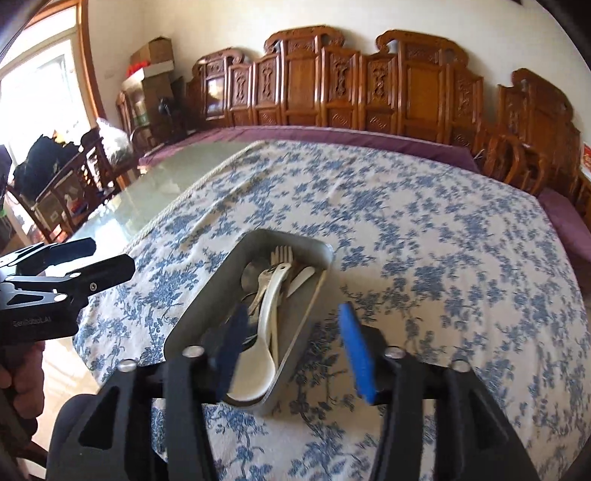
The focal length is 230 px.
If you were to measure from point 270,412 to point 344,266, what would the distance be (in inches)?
8.40

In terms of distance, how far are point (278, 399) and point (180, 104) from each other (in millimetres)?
2142

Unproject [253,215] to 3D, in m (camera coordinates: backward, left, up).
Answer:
(-0.433, 0.079, 0.048)

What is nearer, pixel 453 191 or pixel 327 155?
pixel 453 191

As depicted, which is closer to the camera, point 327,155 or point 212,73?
point 327,155

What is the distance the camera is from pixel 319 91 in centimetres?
116.2

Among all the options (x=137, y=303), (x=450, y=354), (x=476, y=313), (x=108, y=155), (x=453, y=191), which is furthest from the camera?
(x=108, y=155)

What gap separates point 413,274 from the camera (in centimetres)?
29.5

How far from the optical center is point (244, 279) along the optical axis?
30.9cm

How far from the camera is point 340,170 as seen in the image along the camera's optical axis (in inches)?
21.33

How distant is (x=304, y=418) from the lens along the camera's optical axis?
0.18m

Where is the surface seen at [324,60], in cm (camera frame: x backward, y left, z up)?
(-104.9, -17.2, 105.3)

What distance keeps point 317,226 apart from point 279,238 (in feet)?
0.33

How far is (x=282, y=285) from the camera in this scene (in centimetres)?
29.0

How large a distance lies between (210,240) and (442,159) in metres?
0.99

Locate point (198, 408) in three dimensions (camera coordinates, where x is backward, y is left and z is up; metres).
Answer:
(-0.049, 0.028, -0.048)

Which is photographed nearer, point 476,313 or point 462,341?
point 462,341

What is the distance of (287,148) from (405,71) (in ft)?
2.95

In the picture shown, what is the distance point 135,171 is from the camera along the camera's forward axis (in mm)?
1436

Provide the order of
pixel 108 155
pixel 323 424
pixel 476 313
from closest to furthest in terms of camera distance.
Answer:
pixel 323 424, pixel 476 313, pixel 108 155

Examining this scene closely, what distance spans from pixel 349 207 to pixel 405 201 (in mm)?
121

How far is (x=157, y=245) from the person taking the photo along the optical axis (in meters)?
0.40

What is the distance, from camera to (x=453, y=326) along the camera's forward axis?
227mm
